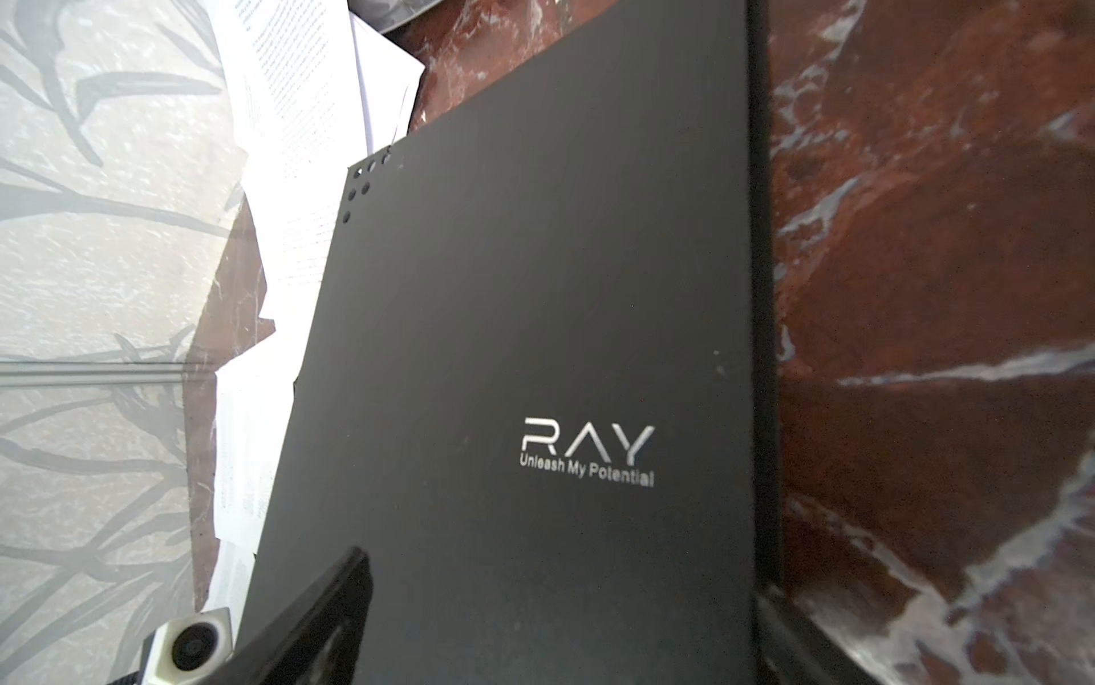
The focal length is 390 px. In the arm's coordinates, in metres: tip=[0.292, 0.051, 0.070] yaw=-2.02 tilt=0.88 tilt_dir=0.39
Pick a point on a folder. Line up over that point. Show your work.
Folder: at (534, 297)
Where the gripper would land: (561, 548)
Error right in the picture ≈ -0.022 m
Error up in the picture ≈ 0.068 m
Picture right, in the arm's axes = (cos(yaw), sin(yaw)) = (cos(-2.02), sin(-2.02)) = (-0.434, -0.901)
Picture up, in the arm's axes = (-sin(yaw), cos(yaw)) = (0.901, -0.434)
Move = error right × picture right + error up × picture up = -0.022 × (-0.434, -0.901) + 0.068 × (0.901, -0.434) = (0.071, -0.010) m
Target = tip + move = (0.292, 0.051) + (0.071, -0.010) = (0.363, 0.041) m
Distance to move = √(0.071² + (-0.010)²) = 0.072 m
Lined up before moving (within 0.02 m)? 0.072 ≥ 0.02, so no
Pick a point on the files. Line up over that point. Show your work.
Files: at (297, 119)
Where the gripper would land: (561, 548)
Error right in the picture ≈ -0.305 m
Error up in the picture ≈ 0.255 m
Picture right, in the arm's axes = (cos(yaw), sin(yaw)) = (cos(-2.02), sin(-2.02)) = (-0.434, -0.901)
Picture up, in the arm's axes = (-sin(yaw), cos(yaw)) = (0.901, -0.434)
Move = error right × picture right + error up × picture up = -0.305 × (-0.434, -0.901) + 0.255 × (0.901, -0.434) = (0.362, 0.164) m
Target = tip + move = (0.292, 0.051) + (0.362, 0.164) = (0.654, 0.215) m
Distance to move = √(0.362² + 0.164²) = 0.397 m
Lined up before moving (within 0.02 m)? 0.397 ≥ 0.02, so no
